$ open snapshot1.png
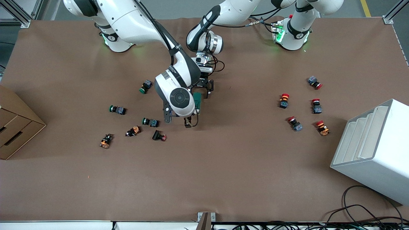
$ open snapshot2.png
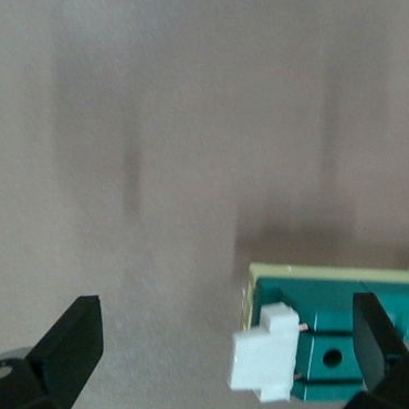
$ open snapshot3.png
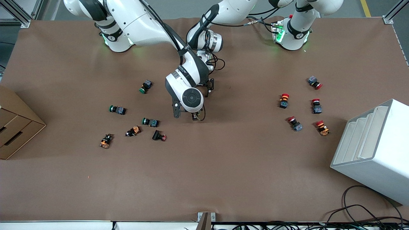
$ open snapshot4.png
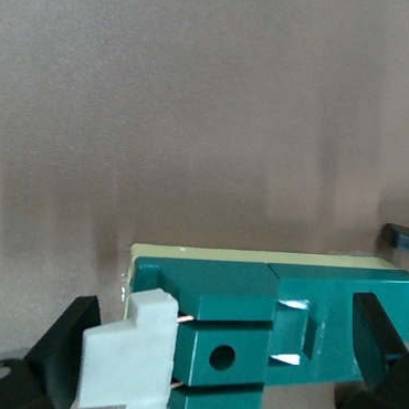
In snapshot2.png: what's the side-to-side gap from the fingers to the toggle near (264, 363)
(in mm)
15 mm right
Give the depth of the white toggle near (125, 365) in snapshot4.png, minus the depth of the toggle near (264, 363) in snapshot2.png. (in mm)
-52 mm
